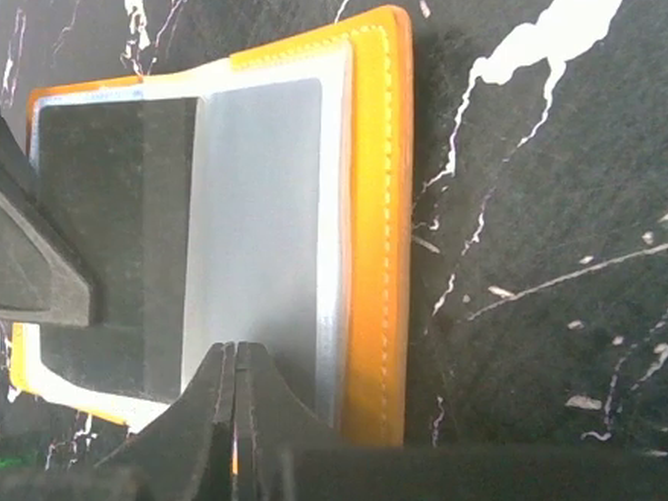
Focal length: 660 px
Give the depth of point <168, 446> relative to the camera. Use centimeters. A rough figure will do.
8 centimeters

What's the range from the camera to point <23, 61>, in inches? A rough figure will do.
11 inches

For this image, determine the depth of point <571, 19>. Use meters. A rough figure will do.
0.11 meters

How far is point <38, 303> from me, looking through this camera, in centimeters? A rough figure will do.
17 centimeters

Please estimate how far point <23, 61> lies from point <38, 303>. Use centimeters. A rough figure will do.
16 centimeters

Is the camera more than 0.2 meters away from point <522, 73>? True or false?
False

